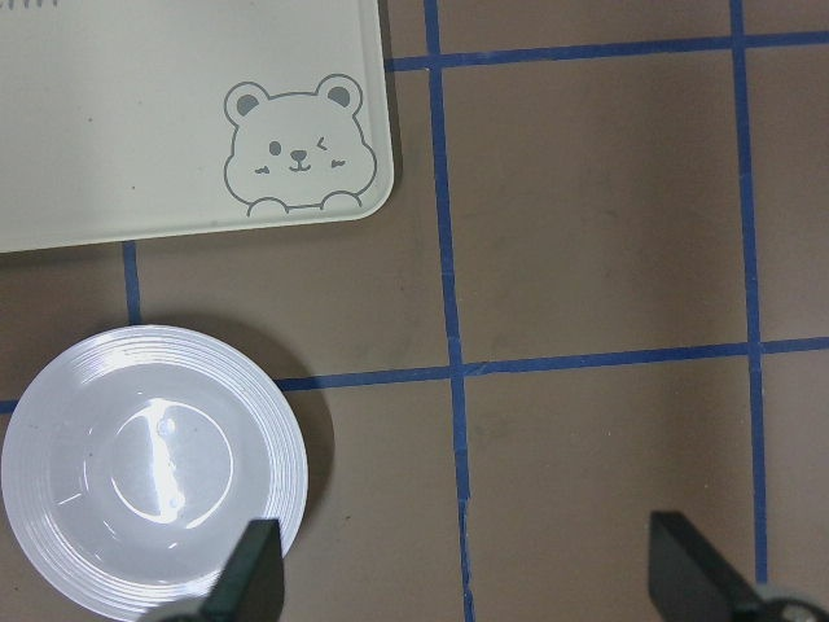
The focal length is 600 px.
The white round plate at (154, 472) appears at a camera distance of 18.4 in.
The arm's lateral step to align the jaws with the white round plate at (154, 472) is 8.5 in left.
